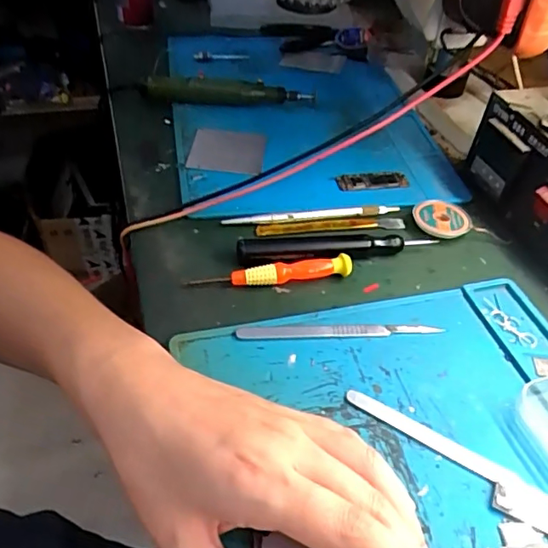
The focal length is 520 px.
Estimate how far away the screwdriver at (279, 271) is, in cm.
36.1
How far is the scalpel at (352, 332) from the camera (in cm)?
33.3
